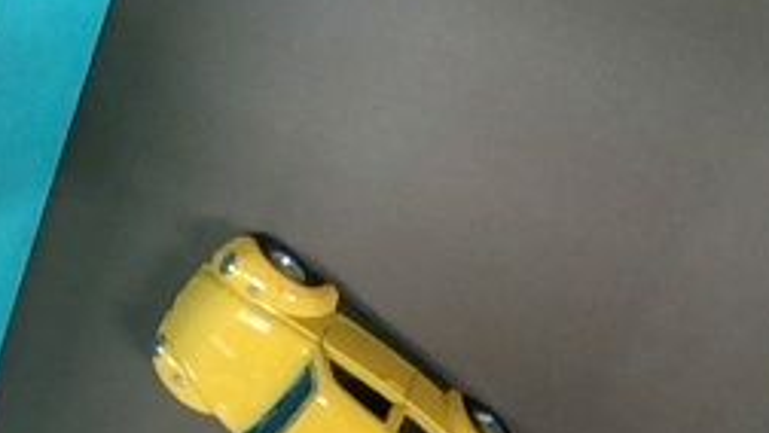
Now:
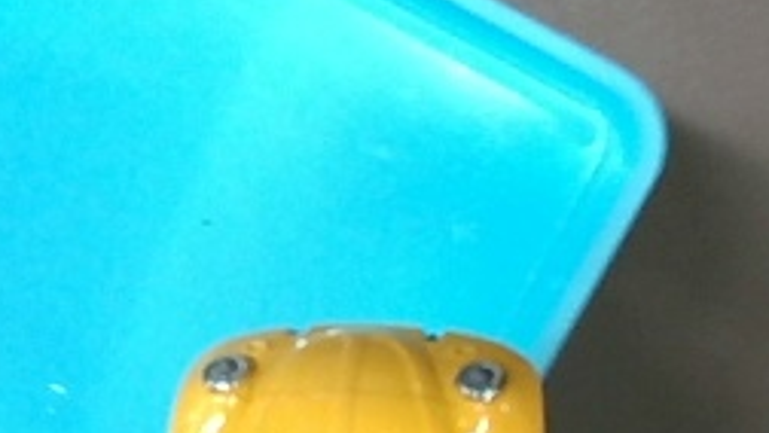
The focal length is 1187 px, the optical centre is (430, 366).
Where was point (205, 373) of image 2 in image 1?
moved
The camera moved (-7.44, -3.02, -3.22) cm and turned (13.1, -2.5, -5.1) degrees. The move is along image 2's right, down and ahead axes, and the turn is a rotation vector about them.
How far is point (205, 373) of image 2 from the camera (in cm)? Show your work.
In image 1: it moved, so can't triangulate
Depth ≈ 14.8 cm
